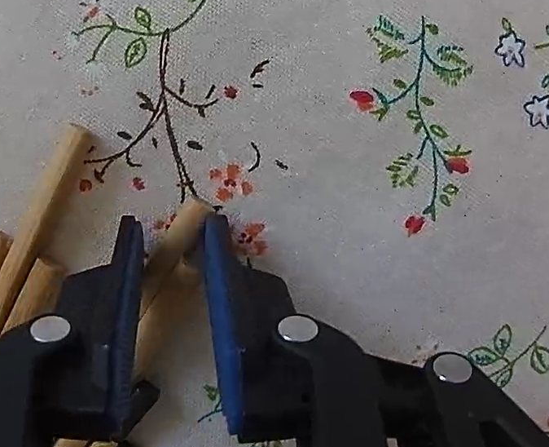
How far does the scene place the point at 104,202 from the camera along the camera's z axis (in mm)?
128

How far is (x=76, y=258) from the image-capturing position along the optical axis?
131 millimetres

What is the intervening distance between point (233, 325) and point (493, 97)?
8.8 centimetres

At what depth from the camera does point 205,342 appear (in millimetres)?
133

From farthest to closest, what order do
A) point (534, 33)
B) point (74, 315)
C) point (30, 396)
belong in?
point (534, 33), point (74, 315), point (30, 396)

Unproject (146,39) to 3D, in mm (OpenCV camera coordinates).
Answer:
(-33, -47, 121)

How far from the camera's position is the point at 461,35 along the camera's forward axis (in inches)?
4.64

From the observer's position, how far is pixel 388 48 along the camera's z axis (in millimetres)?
119

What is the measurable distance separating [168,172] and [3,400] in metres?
0.077

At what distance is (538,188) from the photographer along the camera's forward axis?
0.405ft

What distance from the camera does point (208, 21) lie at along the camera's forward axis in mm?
120

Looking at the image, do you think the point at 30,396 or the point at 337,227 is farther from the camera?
the point at 337,227

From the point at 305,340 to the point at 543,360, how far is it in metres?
0.094

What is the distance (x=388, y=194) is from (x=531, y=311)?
0.056 metres

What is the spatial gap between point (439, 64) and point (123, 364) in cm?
10.0

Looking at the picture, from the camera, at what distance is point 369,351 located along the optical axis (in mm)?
132

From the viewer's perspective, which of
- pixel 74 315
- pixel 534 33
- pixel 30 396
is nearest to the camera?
pixel 30 396

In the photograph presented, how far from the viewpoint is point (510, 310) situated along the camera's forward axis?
0.129 m

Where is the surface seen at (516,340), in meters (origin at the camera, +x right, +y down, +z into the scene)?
(0.070, 0.036, 0.130)

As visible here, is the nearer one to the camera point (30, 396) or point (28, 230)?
point (30, 396)

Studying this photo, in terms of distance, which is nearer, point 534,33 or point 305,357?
point 305,357

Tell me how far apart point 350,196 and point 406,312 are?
3.5 cm

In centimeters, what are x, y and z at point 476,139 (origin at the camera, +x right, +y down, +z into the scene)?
(5.3, -1.9, 12.2)
